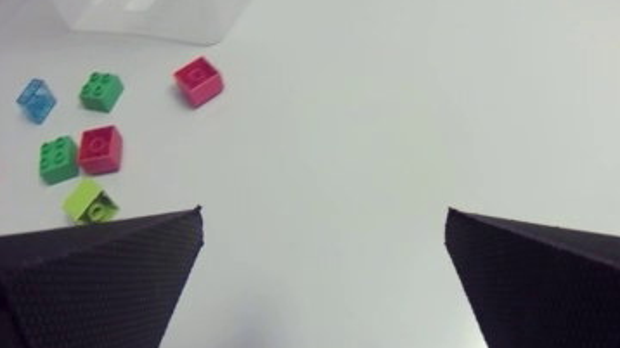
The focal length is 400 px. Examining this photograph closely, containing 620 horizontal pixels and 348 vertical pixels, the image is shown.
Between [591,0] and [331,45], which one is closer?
[331,45]

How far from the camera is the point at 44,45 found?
0.40m

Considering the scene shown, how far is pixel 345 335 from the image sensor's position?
0.23 m

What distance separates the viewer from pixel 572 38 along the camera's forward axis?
35.6cm

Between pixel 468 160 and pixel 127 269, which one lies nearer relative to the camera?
pixel 127 269

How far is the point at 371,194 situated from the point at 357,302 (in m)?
0.08

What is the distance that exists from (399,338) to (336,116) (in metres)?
0.18

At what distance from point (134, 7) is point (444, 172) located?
33.1cm

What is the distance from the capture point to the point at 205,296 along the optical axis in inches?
9.51

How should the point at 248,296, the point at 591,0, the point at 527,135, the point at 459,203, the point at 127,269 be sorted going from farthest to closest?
the point at 591,0, the point at 527,135, the point at 459,203, the point at 248,296, the point at 127,269

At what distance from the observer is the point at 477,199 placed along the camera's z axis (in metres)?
0.27

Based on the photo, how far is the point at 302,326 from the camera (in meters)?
0.23

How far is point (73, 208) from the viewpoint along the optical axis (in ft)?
0.80

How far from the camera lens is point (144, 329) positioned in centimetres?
7.5

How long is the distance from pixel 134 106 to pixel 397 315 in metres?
0.28

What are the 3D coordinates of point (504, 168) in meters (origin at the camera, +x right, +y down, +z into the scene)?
(0.149, 0.000, 0.278)

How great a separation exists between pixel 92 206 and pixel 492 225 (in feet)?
0.86

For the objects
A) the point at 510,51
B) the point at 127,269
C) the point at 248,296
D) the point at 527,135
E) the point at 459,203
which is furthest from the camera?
the point at 510,51

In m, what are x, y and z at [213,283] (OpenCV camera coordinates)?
(-0.063, 0.073, 0.247)

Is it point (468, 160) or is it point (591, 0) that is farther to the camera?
point (591, 0)

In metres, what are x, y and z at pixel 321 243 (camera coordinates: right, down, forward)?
(0.007, 0.046, 0.259)

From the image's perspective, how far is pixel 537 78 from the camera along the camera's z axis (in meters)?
0.33

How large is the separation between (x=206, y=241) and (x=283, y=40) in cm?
20.9
